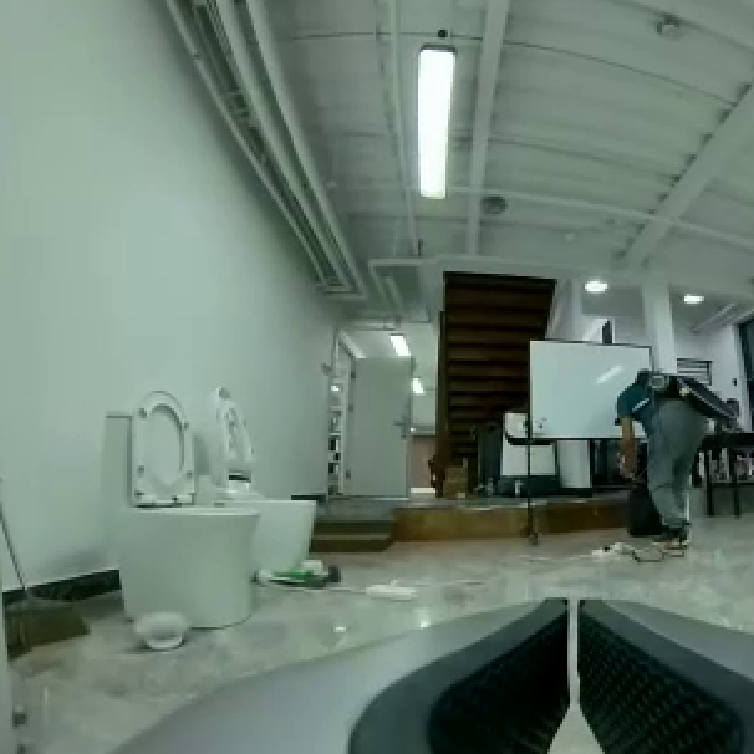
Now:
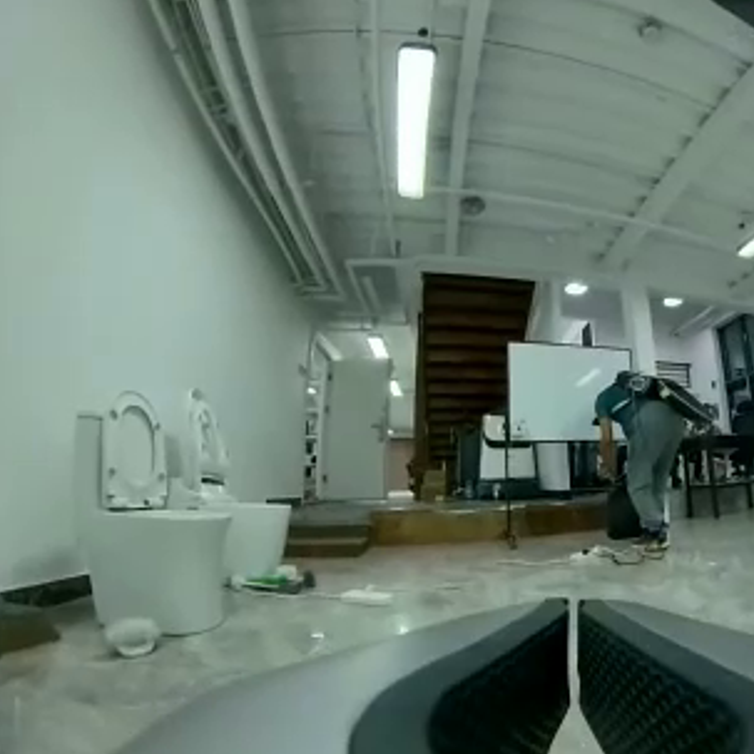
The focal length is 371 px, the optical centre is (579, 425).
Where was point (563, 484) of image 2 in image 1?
[584, 481]
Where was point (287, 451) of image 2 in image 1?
[312, 448]
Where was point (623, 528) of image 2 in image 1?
[644, 526]
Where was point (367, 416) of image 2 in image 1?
[389, 414]
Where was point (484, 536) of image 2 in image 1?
[505, 532]
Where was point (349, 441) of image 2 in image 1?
[372, 438]
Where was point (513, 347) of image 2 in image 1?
[534, 345]
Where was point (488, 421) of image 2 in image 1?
[510, 419]
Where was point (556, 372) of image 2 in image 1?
[577, 369]
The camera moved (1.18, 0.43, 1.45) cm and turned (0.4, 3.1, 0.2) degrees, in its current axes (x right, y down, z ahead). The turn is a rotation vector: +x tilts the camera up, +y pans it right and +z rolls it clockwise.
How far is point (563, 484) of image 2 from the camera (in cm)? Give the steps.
In image 1: (584, 481)
Lens distortion: small
With the camera's turn undone = (584, 481) rotated by (-0.4, -3.1, -0.2) degrees = (564, 484)
Shift in x = 564 − 563 = 1 px, too small to triangulate
Estimated depth ≈ 369.5 cm
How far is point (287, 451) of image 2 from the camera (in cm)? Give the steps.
In image 1: (312, 448)
Lens distortion: too large to triangulate
Estimated depth ≈ 317.9 cm
